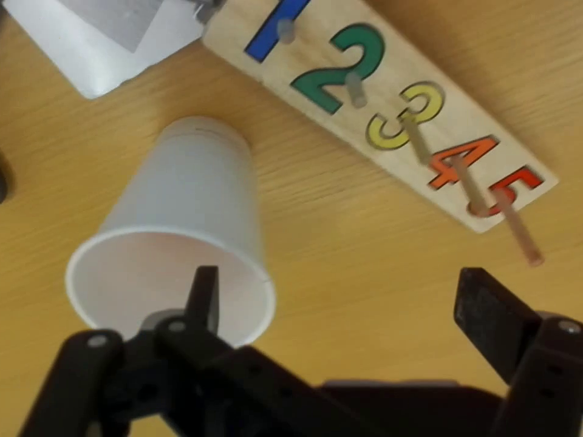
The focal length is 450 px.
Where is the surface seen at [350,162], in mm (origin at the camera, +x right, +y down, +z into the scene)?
(35, -34, 274)

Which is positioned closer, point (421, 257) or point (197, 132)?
point (197, 132)

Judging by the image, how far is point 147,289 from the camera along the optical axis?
0.23 m

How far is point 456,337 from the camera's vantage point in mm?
405

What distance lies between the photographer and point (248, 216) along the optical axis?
0.650 feet

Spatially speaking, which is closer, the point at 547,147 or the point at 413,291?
the point at 547,147

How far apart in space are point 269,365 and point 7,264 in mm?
317

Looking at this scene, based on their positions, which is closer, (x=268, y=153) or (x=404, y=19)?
(x=404, y=19)

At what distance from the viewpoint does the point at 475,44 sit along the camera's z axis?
22.6 centimetres

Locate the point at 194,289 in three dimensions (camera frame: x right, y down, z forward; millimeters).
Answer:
(-30, 22, 134)

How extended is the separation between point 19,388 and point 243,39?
1.515 feet

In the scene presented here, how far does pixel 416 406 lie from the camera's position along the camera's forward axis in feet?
0.30

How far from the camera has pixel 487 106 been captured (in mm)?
250

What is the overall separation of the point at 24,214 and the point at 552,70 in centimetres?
32.8

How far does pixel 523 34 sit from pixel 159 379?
22.4cm

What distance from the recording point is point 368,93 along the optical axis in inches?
8.68

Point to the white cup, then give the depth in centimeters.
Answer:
[195,182], 19.1 centimeters

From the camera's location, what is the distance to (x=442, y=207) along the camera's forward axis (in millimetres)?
283
